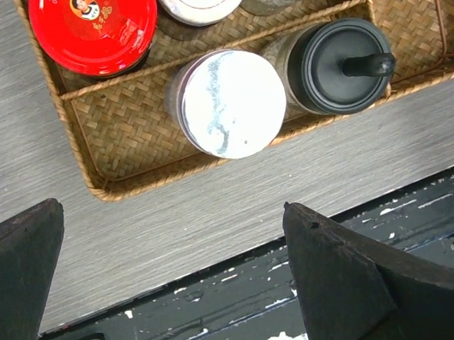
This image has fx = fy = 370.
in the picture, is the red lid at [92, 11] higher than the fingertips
Yes.
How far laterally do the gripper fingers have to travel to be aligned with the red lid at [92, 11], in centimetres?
My estimate is 4.2 cm left.
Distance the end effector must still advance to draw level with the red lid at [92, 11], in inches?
Looks like 3.9 in.
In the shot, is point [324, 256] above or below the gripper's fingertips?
In the shot, point [324, 256] is below the gripper's fingertips.
